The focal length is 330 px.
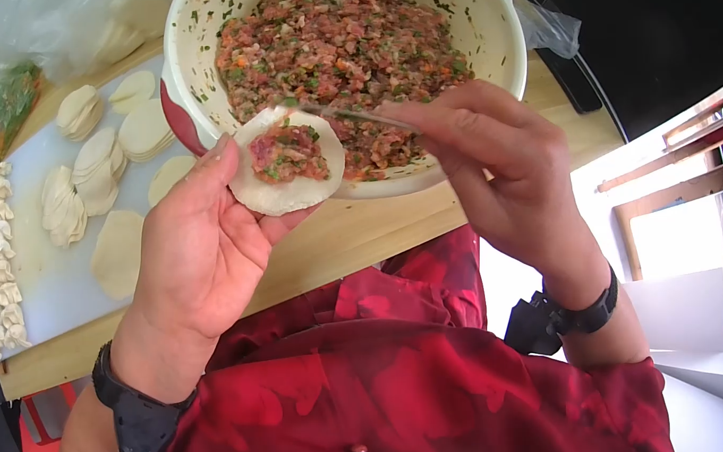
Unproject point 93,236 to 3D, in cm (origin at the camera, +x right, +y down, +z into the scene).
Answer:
(-30.3, 0.6, 28.1)

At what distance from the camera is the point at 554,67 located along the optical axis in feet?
1.313

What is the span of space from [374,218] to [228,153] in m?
0.187

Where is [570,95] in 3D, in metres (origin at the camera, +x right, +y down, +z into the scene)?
(0.320, -0.198, 0.390)

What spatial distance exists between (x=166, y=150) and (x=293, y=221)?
0.229m

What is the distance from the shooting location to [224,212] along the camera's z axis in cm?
19.1

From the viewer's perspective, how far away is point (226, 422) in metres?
0.173

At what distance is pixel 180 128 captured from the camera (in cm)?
21.7

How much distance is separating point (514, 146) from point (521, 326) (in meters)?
0.148

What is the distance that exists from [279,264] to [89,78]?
0.432 metres

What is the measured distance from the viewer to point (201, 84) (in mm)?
247

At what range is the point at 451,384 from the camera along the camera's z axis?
0.188 m

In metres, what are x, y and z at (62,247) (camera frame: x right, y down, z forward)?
(-0.351, 0.017, 0.268)

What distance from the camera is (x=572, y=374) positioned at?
0.189 meters

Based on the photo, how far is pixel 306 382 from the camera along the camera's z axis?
19.5 cm

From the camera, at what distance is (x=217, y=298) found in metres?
0.166

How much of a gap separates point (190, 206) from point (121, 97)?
0.308m
